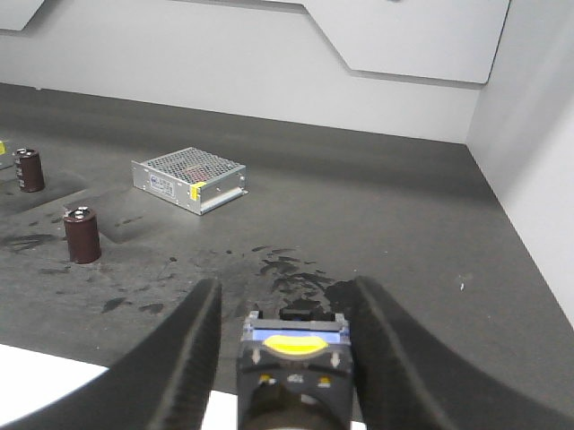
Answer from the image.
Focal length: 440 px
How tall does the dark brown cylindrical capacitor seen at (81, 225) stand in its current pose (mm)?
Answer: Its top is 51mm up.
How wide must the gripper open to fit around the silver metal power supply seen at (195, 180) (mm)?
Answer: About 137mm, judging by the image.
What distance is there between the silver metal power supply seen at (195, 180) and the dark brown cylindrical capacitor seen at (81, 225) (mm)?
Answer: I get 169mm.
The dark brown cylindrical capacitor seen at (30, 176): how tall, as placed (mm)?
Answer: Its top is 53mm up.
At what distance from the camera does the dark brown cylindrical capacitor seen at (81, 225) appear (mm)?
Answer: Estimated at 438mm.
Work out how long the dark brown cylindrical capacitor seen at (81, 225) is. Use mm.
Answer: I'd put the dark brown cylindrical capacitor seen at (81, 225) at 57mm.
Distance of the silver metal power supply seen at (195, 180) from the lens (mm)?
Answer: Somewhere near 577mm.
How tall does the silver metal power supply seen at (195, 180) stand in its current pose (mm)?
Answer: I'd say 39mm.
